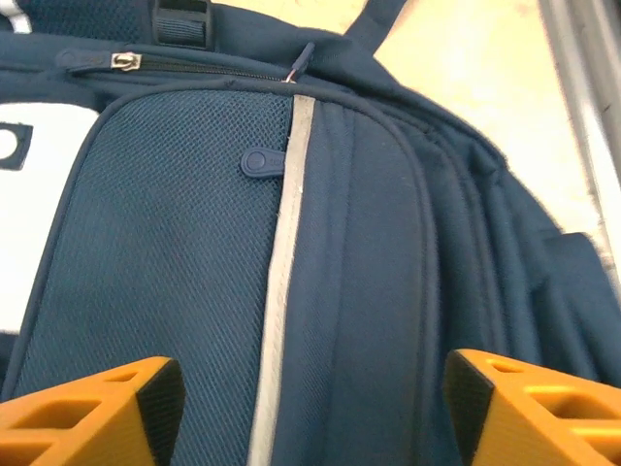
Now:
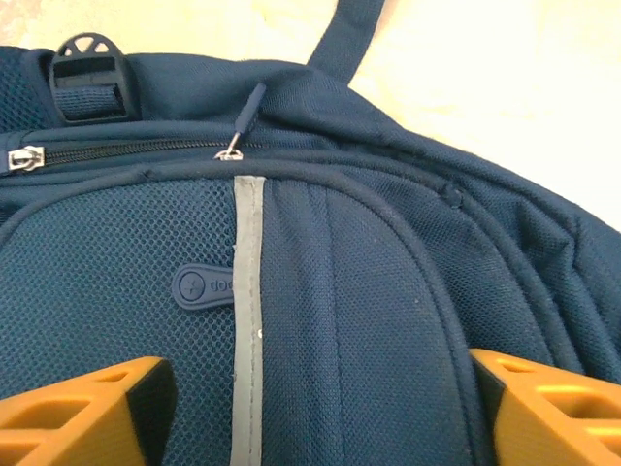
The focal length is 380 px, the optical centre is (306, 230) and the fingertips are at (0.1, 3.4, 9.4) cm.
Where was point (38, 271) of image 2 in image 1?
[138, 139]
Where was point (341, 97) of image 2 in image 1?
[367, 61]
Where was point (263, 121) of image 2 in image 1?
[308, 72]
